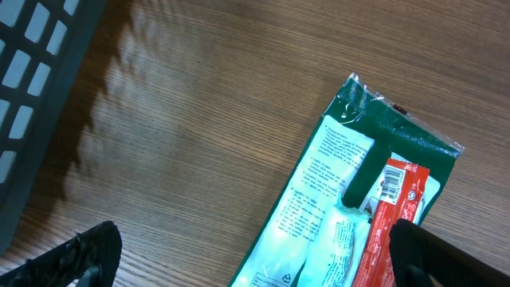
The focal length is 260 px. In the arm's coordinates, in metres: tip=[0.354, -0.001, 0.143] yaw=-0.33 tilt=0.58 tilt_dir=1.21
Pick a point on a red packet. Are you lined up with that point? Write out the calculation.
Red packet: pixel (406, 175)
Spot straight below the gripper: (250, 198)
Offset right in the picture ≈ 0.133 m
Offset up in the picture ≈ 0.023 m
Picture right, in the arm's axes = (cos(yaw), sin(yaw)) = (cos(-0.33), sin(-0.33)) = (0.946, -0.324)
Picture up, in the arm's axes = (-sin(yaw), cos(yaw)) = (0.324, 0.946)
Move = offset right × picture right + offset up × picture up = 0.133 × (0.946, -0.324) + 0.023 × (0.324, 0.946) = (0.133, -0.021) m
New position = tip + move = (0.354, -0.001) + (0.133, -0.021) = (0.487, -0.022) m
Length of the move = √(0.133² + (-0.021)²) = 0.135 m
Lined up (within 0.02 m)? 0.135 ≥ 0.02, so no
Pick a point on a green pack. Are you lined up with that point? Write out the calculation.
Green pack: pixel (367, 131)
Spot straight below the gripper: (250, 198)
Offset right in the picture ≈ 0.113 m
Offset up in the picture ≈ 0.065 m
Picture right, in the arm's axes = (cos(yaw), sin(yaw)) = (cos(-0.33), sin(-0.33)) = (0.946, -0.324)
Picture up, in the arm's axes = (-sin(yaw), cos(yaw)) = (0.324, 0.946)
Move = offset right × picture right + offset up × picture up = 0.113 × (0.946, -0.324) + 0.065 × (0.324, 0.946) = (0.128, 0.025) m
New position = tip + move = (0.354, -0.001) + (0.128, 0.025) = (0.482, 0.024) m
Length of the move = √(0.128² + 0.025²) = 0.130 m
Lined up (within 0.02 m)? 0.130 ≥ 0.02, so no
